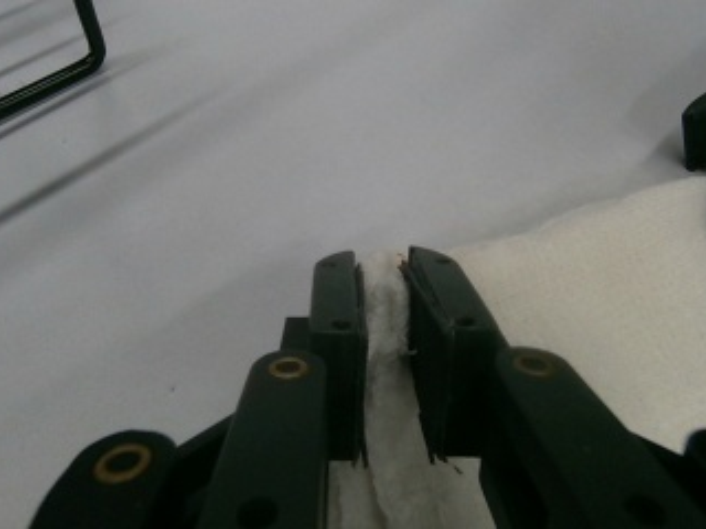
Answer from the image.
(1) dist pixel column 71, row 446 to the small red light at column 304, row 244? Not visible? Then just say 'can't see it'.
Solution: can't see it
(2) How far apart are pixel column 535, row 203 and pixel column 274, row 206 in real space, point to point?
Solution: roughly 8 centimeters
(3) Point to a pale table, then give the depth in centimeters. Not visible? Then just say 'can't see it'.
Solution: column 252, row 142, 13 centimeters
